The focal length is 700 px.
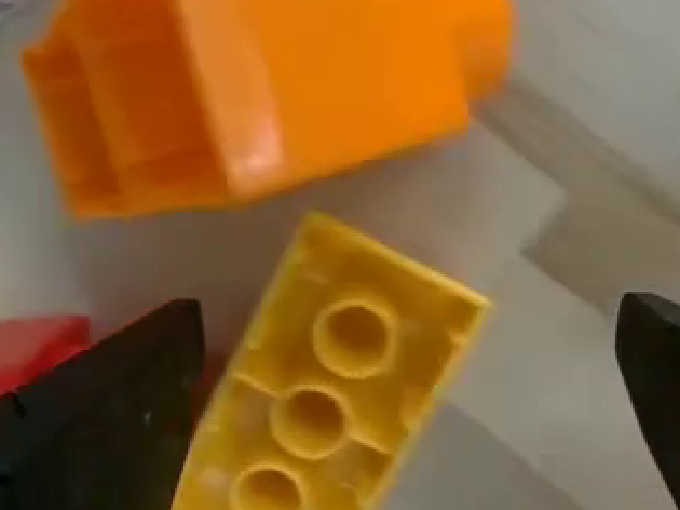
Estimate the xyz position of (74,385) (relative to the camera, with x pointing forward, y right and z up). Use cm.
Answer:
(7.7, -2.8, -1.4)

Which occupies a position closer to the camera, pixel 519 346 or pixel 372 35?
pixel 372 35

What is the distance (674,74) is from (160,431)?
0.329 feet

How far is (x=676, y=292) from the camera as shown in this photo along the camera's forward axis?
127mm

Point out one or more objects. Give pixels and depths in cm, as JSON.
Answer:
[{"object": "orange block", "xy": [257, 48], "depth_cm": 7.4}, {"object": "yellow block", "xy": [320, 405], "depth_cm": 11.8}]

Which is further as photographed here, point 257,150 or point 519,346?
point 519,346

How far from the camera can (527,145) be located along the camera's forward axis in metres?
0.124

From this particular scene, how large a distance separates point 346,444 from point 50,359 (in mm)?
52

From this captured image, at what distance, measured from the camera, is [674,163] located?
0.400 ft

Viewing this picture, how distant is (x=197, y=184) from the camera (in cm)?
8.1

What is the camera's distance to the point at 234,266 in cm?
13.6

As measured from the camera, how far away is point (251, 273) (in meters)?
0.136

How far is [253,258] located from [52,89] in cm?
4.6

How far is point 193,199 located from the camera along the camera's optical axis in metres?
0.084

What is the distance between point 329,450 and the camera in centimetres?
11.7

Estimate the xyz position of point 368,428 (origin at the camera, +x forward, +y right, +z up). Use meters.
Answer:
(0.116, 0.005, -0.028)

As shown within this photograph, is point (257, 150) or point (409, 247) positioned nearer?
point (257, 150)

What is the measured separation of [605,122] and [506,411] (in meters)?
0.057
